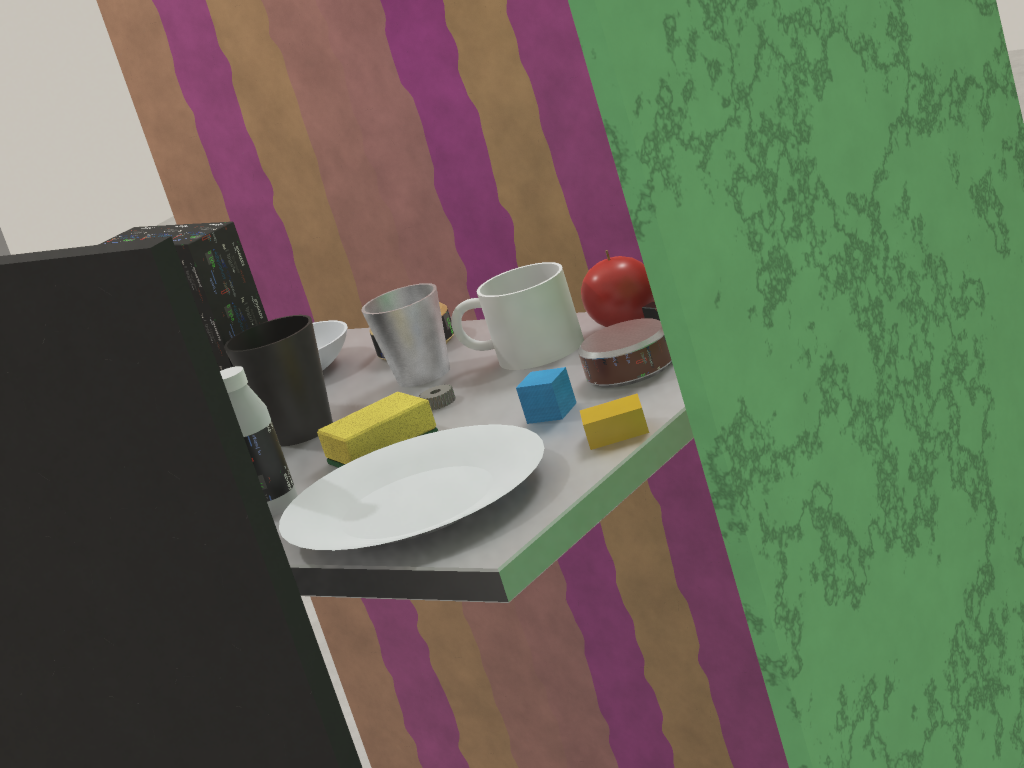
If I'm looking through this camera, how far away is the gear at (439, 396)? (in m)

2.03m.

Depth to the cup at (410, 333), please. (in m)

2.10m.

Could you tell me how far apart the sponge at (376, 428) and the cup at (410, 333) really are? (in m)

0.19m.

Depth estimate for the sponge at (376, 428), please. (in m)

1.94m.

